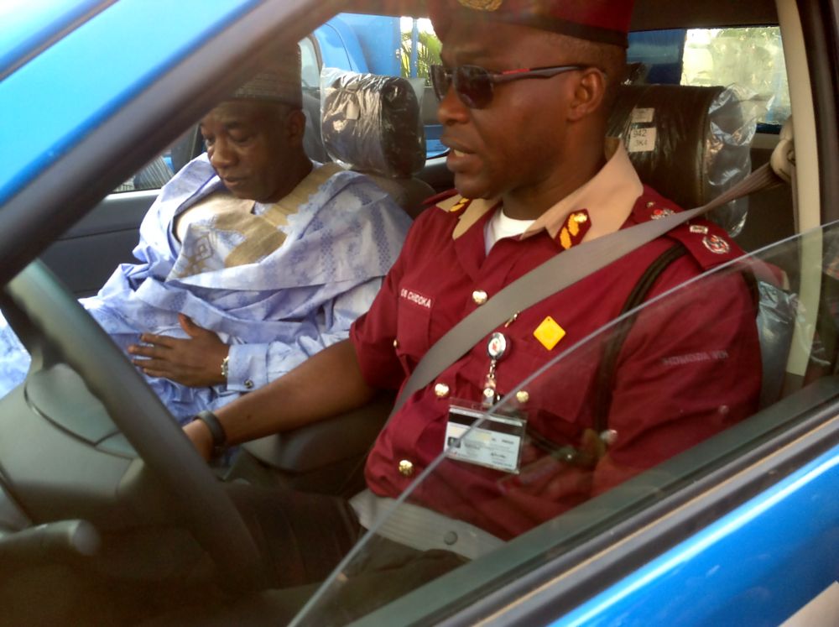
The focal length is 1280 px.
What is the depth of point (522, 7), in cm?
152.4
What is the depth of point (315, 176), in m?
2.089
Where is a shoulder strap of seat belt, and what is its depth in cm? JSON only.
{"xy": [556, 281], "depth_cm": 151.1}
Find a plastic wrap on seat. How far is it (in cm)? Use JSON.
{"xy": [689, 142], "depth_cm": 167.8}
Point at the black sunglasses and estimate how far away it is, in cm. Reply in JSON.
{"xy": [484, 80], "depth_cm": 152.9}
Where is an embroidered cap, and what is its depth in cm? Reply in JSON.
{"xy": [276, 81], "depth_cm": 199.9}
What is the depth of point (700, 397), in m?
1.336
